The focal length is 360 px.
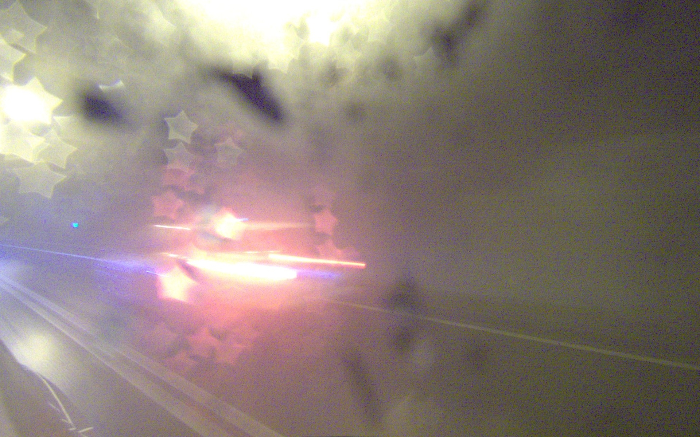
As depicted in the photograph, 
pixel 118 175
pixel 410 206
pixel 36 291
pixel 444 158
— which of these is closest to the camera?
pixel 444 158

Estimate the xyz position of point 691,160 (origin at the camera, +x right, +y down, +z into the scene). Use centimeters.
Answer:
(459, -73, 482)

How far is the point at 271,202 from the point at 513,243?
22.3 ft

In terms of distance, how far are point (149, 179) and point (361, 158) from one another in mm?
17165

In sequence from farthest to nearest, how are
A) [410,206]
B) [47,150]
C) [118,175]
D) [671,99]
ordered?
[118,175]
[47,150]
[410,206]
[671,99]

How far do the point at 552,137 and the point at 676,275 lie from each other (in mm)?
2506

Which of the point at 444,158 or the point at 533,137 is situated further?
the point at 444,158

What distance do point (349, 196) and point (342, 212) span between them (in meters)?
0.43

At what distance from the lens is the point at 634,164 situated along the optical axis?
519 centimetres

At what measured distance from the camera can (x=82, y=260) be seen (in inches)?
652

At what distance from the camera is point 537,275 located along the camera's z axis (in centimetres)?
592

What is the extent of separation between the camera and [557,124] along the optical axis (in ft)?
19.1

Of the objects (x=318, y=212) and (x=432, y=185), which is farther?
(x=318, y=212)

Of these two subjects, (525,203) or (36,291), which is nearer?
(525,203)

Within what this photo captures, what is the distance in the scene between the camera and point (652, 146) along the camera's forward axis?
5.06 m

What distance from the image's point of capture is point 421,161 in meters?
7.41

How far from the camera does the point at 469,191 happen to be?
6811mm

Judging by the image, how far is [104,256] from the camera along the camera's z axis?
18.7 metres

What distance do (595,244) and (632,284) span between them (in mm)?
696

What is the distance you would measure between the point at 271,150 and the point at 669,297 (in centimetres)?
893

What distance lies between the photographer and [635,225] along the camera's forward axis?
17.0 ft

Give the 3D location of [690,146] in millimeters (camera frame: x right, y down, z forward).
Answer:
(4585, -907, 4817)

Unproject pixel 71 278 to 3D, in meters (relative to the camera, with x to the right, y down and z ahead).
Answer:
(-7.85, 1.71, 10.47)
